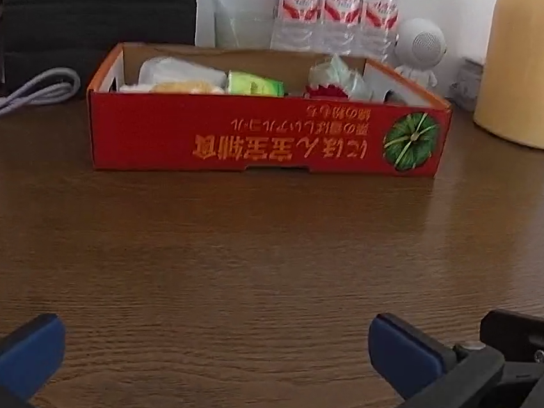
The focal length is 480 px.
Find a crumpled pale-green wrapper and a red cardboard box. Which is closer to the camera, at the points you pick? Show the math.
Crumpled pale-green wrapper: pixel (338, 77), depth ≈ 55.6 cm
Red cardboard box: pixel (264, 137), depth ≈ 39.9 cm
Compare the depths: 39.9 < 55.6
Closer: red cardboard box
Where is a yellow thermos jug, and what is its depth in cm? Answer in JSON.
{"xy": [533, 41], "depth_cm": 50.3}
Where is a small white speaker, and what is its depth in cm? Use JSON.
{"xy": [421, 44], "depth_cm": 63.9}
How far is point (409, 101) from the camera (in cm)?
48.5
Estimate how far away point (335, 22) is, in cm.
63.5
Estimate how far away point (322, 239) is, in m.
0.328
